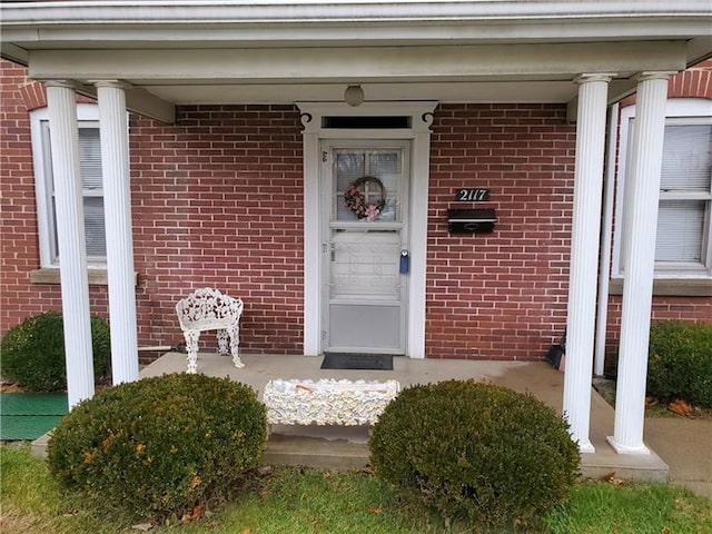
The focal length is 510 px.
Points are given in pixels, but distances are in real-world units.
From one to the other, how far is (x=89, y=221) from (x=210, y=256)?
147cm

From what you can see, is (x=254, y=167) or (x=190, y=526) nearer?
(x=190, y=526)

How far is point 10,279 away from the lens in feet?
18.4

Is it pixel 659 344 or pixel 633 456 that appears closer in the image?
pixel 633 456

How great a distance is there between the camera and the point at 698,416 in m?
4.30

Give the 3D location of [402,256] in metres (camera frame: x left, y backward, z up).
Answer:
(-0.47, -5.20, 0.11)

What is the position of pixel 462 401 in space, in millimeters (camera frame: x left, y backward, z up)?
(-581, -2799, -733)

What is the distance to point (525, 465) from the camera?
2.48 m

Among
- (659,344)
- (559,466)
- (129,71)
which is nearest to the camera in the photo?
(559,466)

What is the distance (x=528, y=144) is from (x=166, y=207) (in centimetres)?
370

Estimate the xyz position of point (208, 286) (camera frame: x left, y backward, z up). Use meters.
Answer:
(1.55, -5.39, -0.20)

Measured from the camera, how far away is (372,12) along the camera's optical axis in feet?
9.28

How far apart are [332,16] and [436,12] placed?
0.58 metres

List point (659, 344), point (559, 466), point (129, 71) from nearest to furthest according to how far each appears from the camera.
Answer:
point (559, 466) < point (129, 71) < point (659, 344)

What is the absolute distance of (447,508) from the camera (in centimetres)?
261

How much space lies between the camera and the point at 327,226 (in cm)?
525

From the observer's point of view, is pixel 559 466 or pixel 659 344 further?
pixel 659 344

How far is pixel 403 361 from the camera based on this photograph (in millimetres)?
5199

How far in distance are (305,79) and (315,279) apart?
89.2 inches

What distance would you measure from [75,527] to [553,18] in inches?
150

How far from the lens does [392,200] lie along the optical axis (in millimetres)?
5203

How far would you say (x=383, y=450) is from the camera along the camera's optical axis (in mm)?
2770

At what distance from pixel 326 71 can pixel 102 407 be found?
93.0 inches
